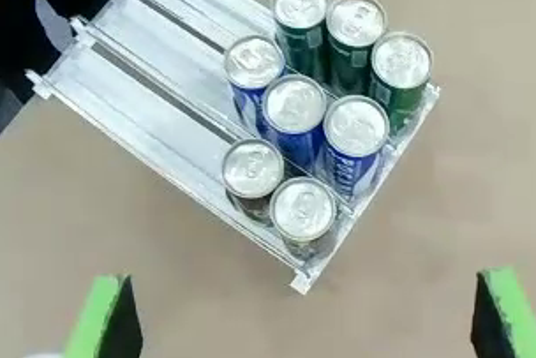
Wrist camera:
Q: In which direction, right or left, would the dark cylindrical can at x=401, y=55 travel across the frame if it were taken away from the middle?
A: right
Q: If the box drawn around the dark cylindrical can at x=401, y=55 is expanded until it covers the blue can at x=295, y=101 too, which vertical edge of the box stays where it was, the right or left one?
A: right
